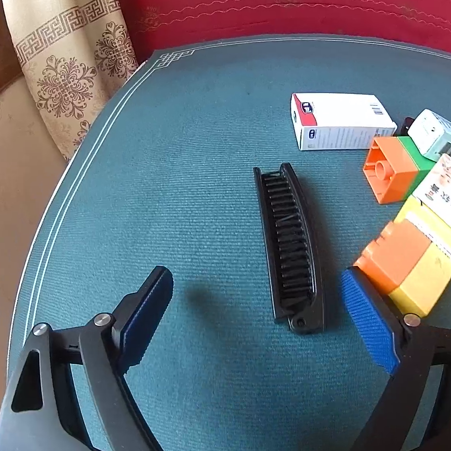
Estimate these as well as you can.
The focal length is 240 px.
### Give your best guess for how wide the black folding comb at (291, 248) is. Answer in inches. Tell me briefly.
A grasp on the black folding comb at (291, 248) requires a jaw opening of about 1.0in.

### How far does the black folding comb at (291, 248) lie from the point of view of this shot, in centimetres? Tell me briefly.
Relative to the camera, the black folding comb at (291, 248) sits at a depth of 11.6cm.

